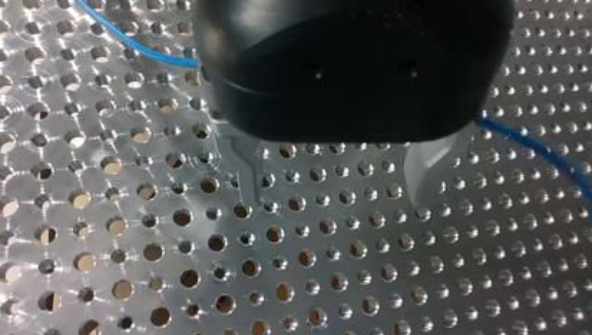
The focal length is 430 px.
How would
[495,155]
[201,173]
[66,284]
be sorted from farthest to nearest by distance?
[495,155]
[201,173]
[66,284]

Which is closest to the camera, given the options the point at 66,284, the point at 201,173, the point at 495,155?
the point at 66,284

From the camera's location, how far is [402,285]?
0.225 meters

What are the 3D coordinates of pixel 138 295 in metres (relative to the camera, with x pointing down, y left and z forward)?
(0.056, 0.069, 0.190)

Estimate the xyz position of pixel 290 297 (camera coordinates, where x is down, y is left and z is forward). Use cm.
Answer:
(6.3, 0.3, 20.9)

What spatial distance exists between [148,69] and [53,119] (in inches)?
1.95

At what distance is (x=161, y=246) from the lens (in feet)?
0.653

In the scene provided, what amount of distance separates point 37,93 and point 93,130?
30 millimetres

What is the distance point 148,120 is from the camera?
0.214m

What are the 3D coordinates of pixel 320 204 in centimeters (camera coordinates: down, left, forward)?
(1.9, -1.3, 22.9)

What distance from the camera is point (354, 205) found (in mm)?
231

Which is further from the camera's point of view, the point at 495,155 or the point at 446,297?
the point at 495,155

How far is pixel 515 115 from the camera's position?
0.279m

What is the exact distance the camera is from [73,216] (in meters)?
0.193

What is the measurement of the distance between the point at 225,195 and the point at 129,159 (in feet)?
0.156

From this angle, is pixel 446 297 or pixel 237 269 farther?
pixel 446 297

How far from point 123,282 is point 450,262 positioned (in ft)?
0.546

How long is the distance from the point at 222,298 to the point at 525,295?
16.9 cm

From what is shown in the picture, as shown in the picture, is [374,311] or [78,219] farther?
[374,311]

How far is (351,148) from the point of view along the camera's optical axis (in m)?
0.240

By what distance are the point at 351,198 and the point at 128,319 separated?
4.84 inches

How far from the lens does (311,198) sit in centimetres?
22.6

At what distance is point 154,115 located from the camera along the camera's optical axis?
21.6 cm
